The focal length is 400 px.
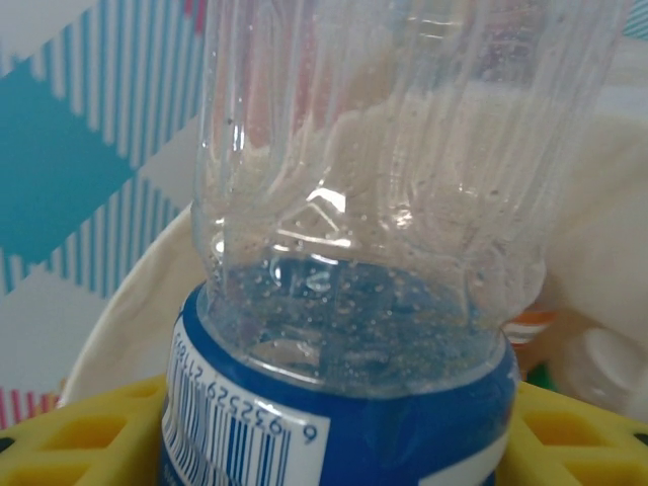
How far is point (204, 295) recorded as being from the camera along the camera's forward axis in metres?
0.08

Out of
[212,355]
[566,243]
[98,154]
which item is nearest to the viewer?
[212,355]

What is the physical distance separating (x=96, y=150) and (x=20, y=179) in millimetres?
43

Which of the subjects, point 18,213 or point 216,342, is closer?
point 216,342

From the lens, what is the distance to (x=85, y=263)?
27.1 centimetres

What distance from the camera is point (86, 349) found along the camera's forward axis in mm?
152

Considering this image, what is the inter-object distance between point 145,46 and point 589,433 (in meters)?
0.26

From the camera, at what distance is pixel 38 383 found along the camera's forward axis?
0.962ft

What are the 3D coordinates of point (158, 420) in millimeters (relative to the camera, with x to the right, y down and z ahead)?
(-30, 33, 74)

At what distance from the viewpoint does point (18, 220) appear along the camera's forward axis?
22.7 cm

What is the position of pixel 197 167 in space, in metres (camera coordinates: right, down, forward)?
(-0.088, -0.056, 0.291)

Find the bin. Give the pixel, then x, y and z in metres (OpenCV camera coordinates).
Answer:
(132, 304), at (-0.077, 0.025, 0.164)

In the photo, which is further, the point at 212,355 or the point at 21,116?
the point at 21,116

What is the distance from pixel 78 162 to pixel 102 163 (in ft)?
0.05

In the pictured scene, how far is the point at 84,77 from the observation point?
0.21 meters

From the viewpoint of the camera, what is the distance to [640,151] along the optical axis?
0.450ft

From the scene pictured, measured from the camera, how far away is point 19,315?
0.26 m

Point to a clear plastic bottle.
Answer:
(405, 203)
